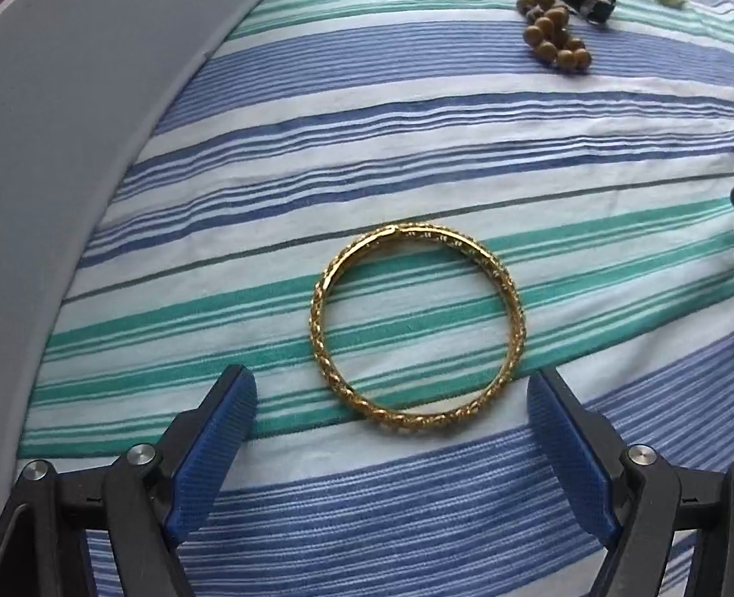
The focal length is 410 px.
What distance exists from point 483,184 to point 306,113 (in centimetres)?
8.1

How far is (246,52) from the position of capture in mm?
182

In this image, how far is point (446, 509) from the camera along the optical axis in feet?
0.35

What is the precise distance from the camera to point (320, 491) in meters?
0.11

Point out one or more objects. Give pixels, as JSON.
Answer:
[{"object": "gold bangle", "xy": [418, 328]}, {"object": "long white box", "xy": [30, 156]}]

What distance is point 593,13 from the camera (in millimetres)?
186

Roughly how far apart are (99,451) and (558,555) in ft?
0.51

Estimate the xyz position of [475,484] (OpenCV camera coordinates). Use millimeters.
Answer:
(31, 56, 109)

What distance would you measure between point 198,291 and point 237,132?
0.07 m

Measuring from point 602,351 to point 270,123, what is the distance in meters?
0.16

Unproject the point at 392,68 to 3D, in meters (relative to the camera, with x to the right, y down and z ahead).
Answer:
(0.011, -0.108, 0.171)

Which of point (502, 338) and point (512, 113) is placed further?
point (512, 113)

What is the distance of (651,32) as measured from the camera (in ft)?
0.64

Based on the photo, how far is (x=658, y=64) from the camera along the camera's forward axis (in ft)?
0.58

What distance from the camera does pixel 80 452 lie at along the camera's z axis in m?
0.11

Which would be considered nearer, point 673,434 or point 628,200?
point 673,434

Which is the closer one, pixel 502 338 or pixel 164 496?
pixel 164 496

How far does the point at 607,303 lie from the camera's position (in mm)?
127
